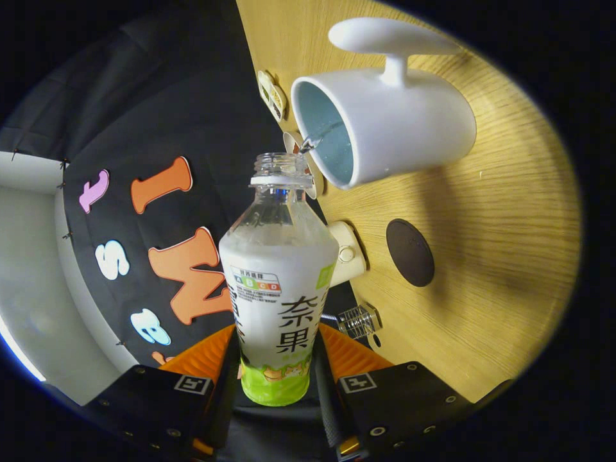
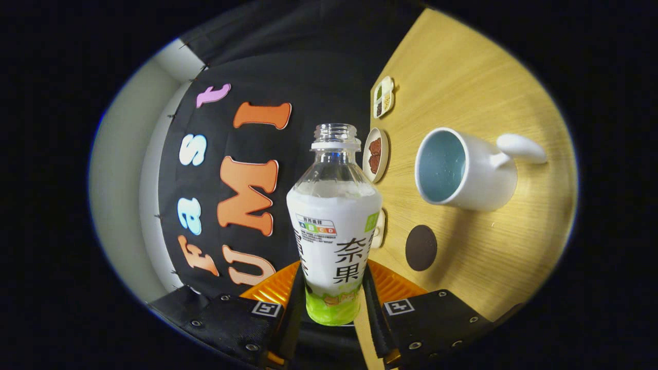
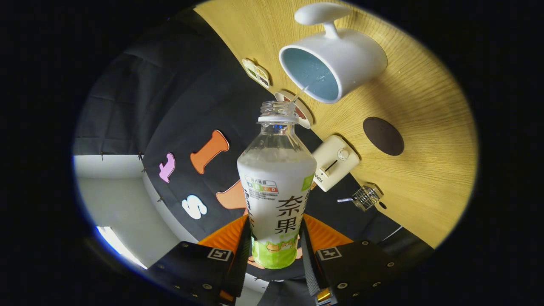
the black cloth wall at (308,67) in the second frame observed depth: 599 mm
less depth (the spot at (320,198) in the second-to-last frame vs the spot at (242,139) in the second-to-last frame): the spot at (320,198) in the second-to-last frame
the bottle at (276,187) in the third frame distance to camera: 81 mm
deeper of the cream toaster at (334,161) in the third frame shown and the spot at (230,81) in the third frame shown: the spot at (230,81) in the third frame shown
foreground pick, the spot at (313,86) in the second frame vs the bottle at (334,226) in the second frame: the bottle at (334,226) in the second frame
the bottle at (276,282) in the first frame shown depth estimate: 80 mm
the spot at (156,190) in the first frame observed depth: 565 mm
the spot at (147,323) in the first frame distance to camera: 591 mm
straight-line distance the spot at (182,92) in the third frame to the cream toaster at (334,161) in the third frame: 1030 mm
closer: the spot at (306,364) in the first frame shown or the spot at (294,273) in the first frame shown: the spot at (294,273) in the first frame shown
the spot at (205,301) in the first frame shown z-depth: 602 mm
